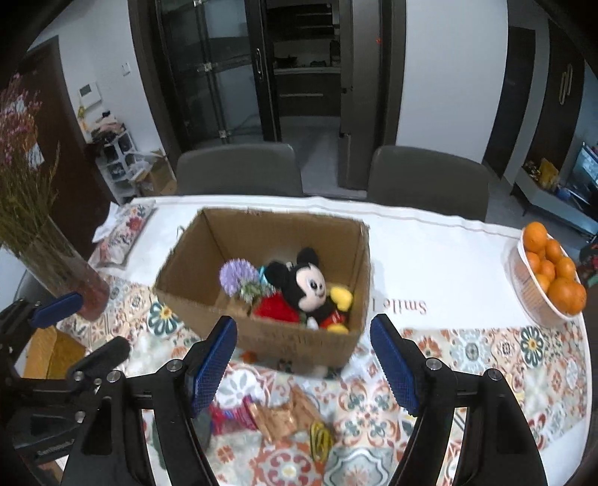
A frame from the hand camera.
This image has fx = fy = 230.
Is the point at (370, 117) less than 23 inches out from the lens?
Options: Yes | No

No

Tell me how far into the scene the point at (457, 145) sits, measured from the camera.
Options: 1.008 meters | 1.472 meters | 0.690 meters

1.008 meters

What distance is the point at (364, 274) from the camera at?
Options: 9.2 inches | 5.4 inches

9.2 inches

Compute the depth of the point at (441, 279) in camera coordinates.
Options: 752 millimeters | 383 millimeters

383 millimeters

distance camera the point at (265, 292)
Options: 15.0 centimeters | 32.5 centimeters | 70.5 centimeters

32.5 centimeters

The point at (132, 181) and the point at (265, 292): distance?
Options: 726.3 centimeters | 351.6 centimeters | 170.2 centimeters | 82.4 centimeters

170.2 centimeters

